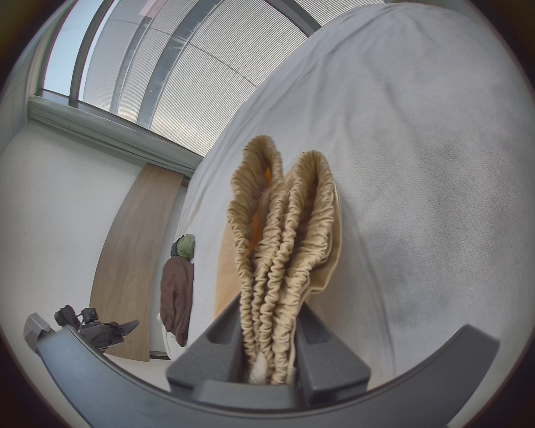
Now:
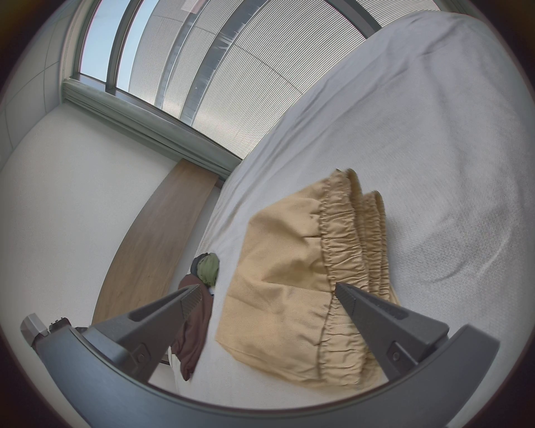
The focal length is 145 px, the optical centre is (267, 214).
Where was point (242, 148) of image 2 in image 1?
[203, 147]
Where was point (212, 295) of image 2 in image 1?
[193, 263]
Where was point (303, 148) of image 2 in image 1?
[246, 137]
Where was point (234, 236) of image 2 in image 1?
[204, 213]
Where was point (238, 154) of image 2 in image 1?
[199, 152]
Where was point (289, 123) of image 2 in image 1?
[239, 120]
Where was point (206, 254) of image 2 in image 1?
[182, 236]
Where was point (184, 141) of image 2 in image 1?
[148, 146]
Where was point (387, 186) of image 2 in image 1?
[281, 146]
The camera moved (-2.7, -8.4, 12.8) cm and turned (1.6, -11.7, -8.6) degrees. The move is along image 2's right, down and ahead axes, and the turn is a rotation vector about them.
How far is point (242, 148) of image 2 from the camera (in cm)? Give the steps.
Same point in image 1: (203, 147)
Lens distortion: too large to triangulate
Depth ≈ 117.6 cm
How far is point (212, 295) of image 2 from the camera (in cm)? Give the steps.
Same point in image 1: (193, 263)
Lens distortion: too large to triangulate
Depth ≈ 37.8 cm
